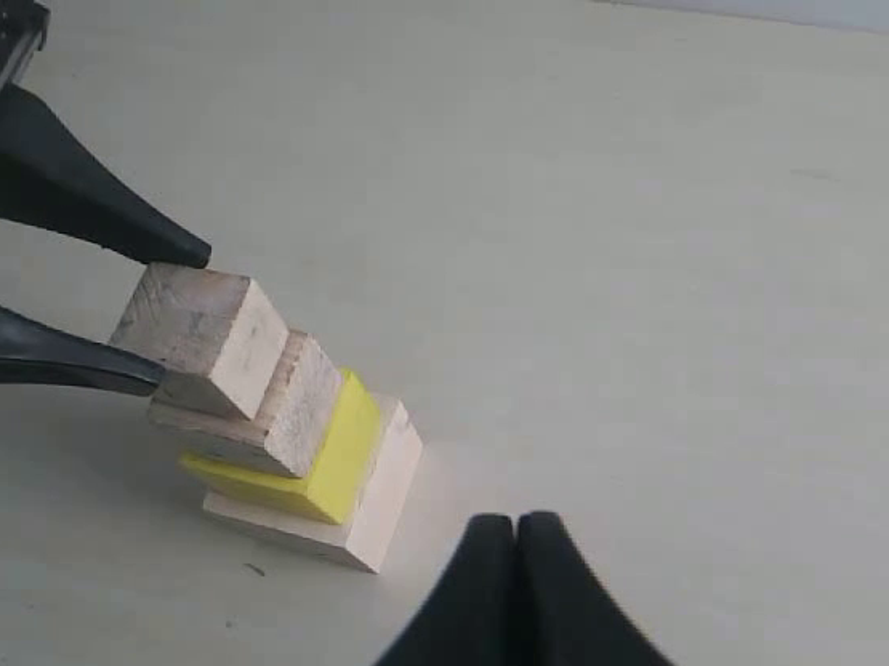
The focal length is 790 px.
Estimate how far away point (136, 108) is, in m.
0.618
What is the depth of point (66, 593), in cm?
46.4
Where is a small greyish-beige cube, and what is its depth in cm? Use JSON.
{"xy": [207, 324], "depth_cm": 27.4}
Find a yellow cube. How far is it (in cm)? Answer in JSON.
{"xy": [324, 495], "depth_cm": 35.8}
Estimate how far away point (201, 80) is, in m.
0.627
